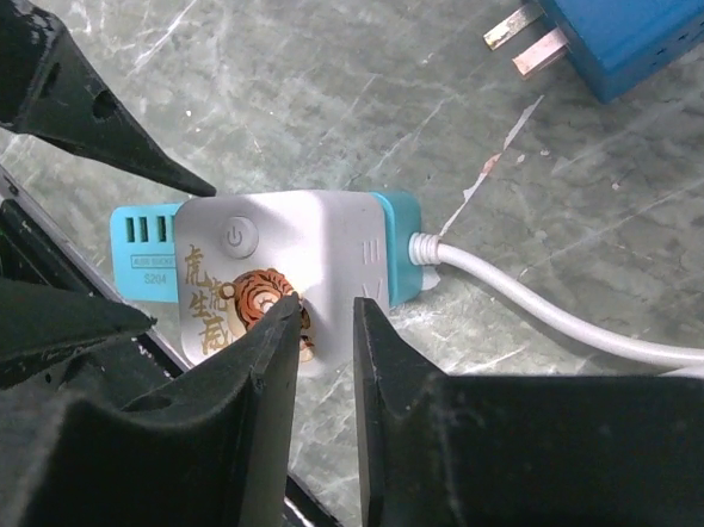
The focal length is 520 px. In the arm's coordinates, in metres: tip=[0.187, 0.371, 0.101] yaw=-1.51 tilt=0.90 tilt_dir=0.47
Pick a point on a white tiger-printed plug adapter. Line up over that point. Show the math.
White tiger-printed plug adapter: pixel (288, 234)
Spot straight below the gripper: (333, 306)
Gap right in the image ≈ -0.014 m
Gap up in the image ≈ 0.022 m
Image right, in the arm's axes = (cos(yaw), sin(yaw)) = (cos(-1.51), sin(-1.51)) = (0.061, -0.998)
Image up, in the arm's axes = (-sin(yaw), cos(yaw)) = (0.998, 0.061)
Move = gap right × image right + gap up × image up = -0.014 × (0.061, -0.998) + 0.022 × (0.998, 0.061) = (0.021, 0.015) m
Goal = tip + move = (0.187, 0.371) + (0.021, 0.015) = (0.208, 0.386) m
Distance to move = √(0.021² + 0.015²) = 0.026 m
Lined up before moving (within 0.02 m)? 0.026 ≥ 0.02, so no
